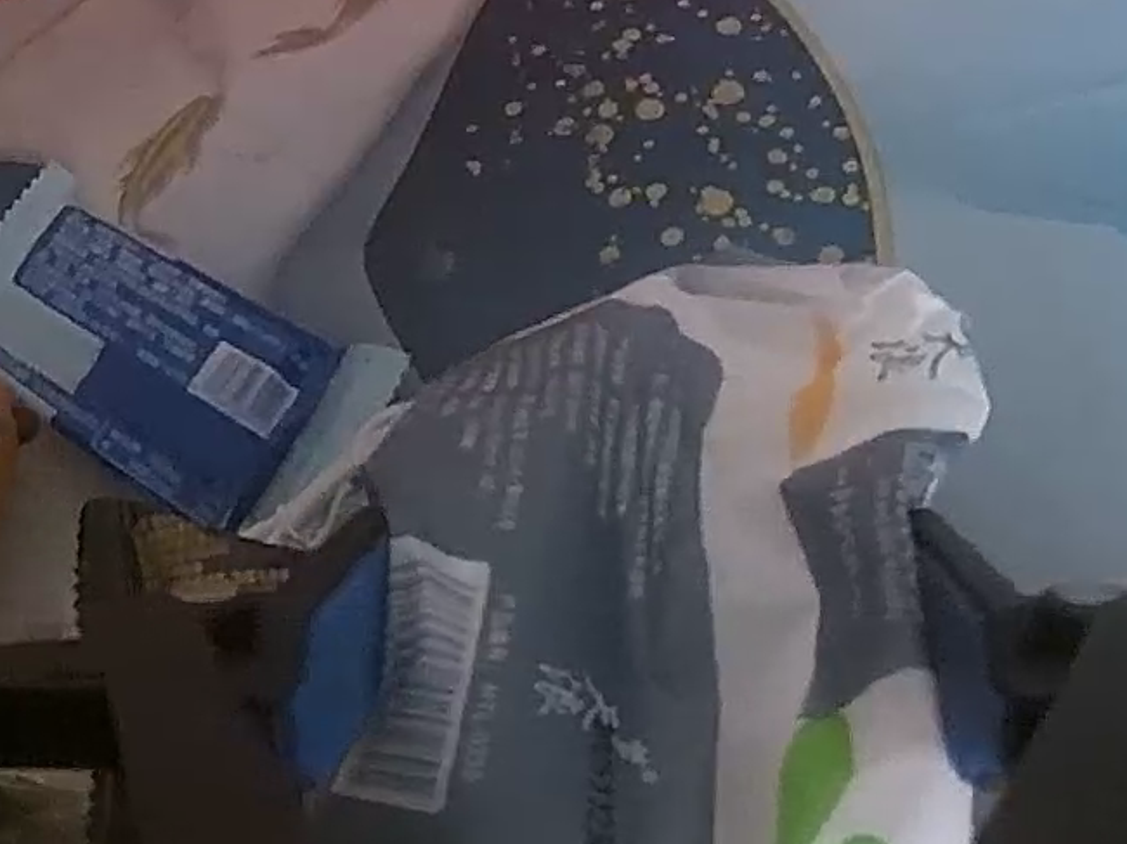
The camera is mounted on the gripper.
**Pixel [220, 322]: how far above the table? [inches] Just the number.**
0.6

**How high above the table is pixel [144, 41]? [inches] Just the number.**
0.0

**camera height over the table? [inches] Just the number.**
7.8

